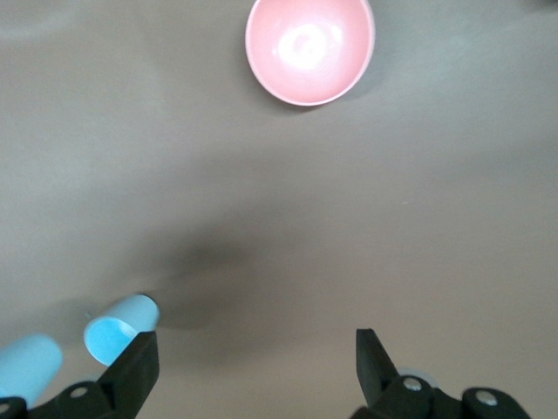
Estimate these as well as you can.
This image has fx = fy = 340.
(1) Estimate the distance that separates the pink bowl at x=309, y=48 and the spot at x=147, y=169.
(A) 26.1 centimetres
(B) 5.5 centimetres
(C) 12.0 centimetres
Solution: (A) 26.1 centimetres
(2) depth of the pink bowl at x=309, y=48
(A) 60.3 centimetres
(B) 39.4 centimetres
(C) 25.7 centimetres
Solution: (B) 39.4 centimetres
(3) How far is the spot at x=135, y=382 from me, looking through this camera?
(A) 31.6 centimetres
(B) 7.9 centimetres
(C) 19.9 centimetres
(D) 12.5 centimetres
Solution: (D) 12.5 centimetres
